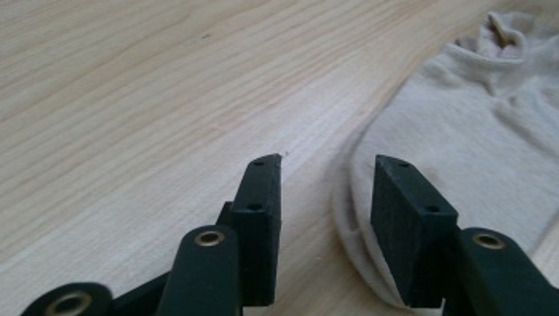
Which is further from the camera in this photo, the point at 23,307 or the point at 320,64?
the point at 320,64

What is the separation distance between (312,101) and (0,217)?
0.460 feet

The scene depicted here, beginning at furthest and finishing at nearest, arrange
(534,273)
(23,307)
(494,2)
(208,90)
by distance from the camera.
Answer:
(494,2)
(208,90)
(23,307)
(534,273)

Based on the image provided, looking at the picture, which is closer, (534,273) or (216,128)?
(534,273)

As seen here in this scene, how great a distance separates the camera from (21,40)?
189 millimetres

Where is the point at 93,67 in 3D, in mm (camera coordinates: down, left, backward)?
(-46, 95, -181)

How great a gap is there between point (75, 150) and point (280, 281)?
0.106 meters

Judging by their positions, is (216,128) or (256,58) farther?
(256,58)

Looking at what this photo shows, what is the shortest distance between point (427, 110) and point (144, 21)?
163 millimetres

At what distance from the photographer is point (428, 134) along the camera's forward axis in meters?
0.163

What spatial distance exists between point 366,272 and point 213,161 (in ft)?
0.259

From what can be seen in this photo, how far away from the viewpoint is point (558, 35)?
20.3 cm

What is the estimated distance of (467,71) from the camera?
0.605 feet

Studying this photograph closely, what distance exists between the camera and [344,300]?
0.412 feet

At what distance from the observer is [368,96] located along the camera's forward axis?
17.8 cm

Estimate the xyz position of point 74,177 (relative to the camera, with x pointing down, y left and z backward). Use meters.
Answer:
(0.008, 0.086, -0.148)

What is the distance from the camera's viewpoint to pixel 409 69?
19.0 centimetres

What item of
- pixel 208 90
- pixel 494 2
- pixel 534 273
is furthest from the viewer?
pixel 494 2

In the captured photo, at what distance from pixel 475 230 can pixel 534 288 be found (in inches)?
0.68

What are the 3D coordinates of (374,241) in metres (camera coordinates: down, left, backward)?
(0.032, -0.036, -0.129)

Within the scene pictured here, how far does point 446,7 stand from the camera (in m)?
0.221

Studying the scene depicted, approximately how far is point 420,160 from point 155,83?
0.134 meters

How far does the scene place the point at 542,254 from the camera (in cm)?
13.7
